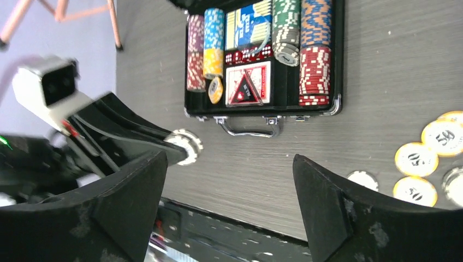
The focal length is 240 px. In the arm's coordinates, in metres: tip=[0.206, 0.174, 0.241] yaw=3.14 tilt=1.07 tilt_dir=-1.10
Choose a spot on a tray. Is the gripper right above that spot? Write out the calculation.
Tray: pixel (283, 107)
Where the gripper would land: (338, 146)
Offset right in the picture ~ -0.064 m
Offset up in the picture ~ 0.055 m
Picture right, in the arm's axes = (cos(yaw), sin(yaw)) = (cos(3.14), sin(3.14)) = (-1.000, 0.002)
Picture up, in the arm's axes = (-sin(yaw), cos(yaw)) = (-0.002, -1.000)
Move = offset right * picture right + offset up * picture up = -0.064 * (-1.000, 0.002) + 0.055 * (-0.002, -1.000) = (0.064, -0.055) m
Target = tip + move = (0.206, 0.174) + (0.064, -0.055) = (0.270, 0.119) m
Length of the move = sqrt(0.064**2 + (-0.055)**2) = 0.084 m
Lined up (within 0.02 m)? 0.084 >= 0.02, so no
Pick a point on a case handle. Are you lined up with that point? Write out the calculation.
Case handle: pixel (272, 121)
Where the gripper would land: (338, 146)
Offset right in the picture ~ -0.086 m
Offset up in the picture ~ 0.036 m
Picture right, in the arm's axes = (cos(yaw), sin(yaw)) = (cos(3.14), sin(3.14)) = (-1.000, 0.002)
Picture up, in the arm's axes = (-sin(yaw), cos(yaw)) = (-0.002, -1.000)
Move = offset right * picture right + offset up * picture up = -0.086 * (-1.000, 0.002) + 0.036 * (-0.002, -1.000) = (0.086, -0.036) m
Target = tip + move = (0.206, 0.174) + (0.086, -0.036) = (0.292, 0.138) m
Length of the move = sqrt(0.086**2 + (-0.036)**2) = 0.093 m
Lined up (within 0.02 m)? 0.093 >= 0.02, so no
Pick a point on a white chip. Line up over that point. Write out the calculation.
White chip: pixel (414, 190)
Where the gripper would land: (338, 146)
Offset right in the picture ~ 0.084 m
Offset up in the picture ~ -0.050 m
Picture right, in the arm's axes = (cos(yaw), sin(yaw)) = (cos(3.14), sin(3.14)) = (-1.000, 0.002)
Picture up, in the arm's axes = (-sin(yaw), cos(yaw)) = (-0.002, -1.000)
Move = offset right * picture right + offset up * picture up = 0.084 * (-1.000, 0.002) + (-0.050) * (-0.002, -1.000) = (-0.084, 0.050) m
Target = tip + move = (0.206, 0.174) + (-0.084, 0.050) = (0.122, 0.224) m
Length of the move = sqrt((-0.084)**2 + 0.050**2) = 0.098 m
Lined up before the move (within 0.02 m)? 0.098 >= 0.02, so no
